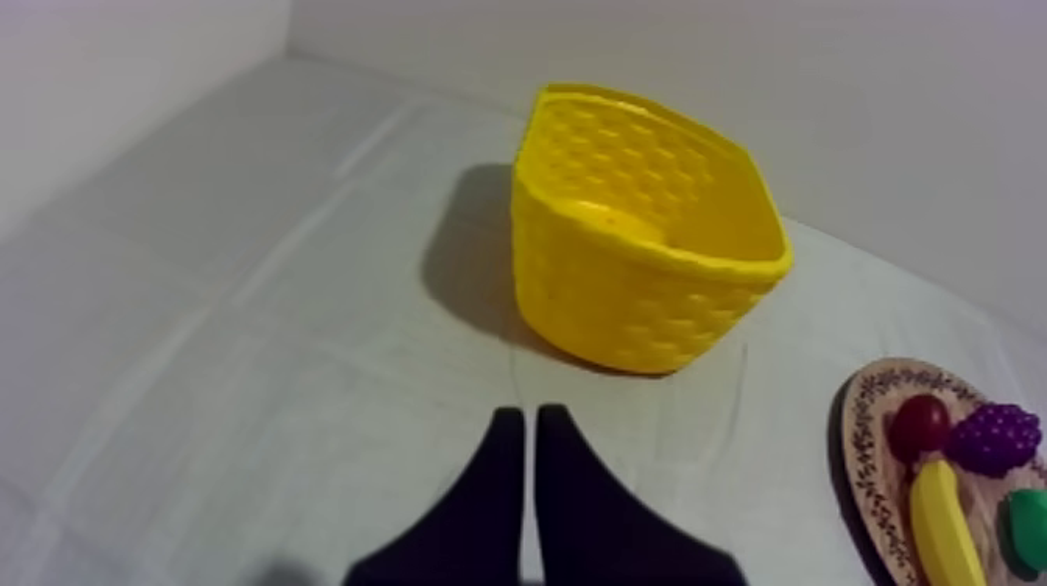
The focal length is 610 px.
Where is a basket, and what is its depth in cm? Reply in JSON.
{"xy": [652, 251], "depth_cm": 32.7}
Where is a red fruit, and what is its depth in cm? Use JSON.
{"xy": [918, 434], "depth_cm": 39.4}
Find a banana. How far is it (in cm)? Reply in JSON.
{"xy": [946, 552], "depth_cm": 30.0}
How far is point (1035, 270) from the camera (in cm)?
62.7
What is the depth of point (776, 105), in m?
0.610
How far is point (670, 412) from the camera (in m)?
0.397
